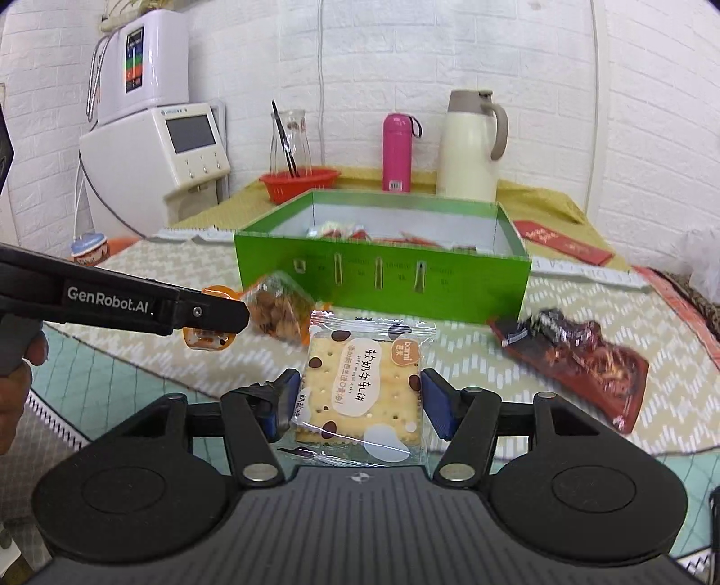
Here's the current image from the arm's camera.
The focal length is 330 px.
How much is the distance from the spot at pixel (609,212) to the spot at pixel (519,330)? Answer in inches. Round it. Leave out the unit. 26
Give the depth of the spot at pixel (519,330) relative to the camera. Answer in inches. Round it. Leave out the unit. 10
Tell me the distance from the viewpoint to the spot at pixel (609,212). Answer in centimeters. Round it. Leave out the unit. 65
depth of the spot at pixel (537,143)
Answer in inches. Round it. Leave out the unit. 25
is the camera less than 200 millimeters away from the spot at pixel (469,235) Nope
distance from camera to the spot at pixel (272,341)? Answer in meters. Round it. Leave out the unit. 0.27
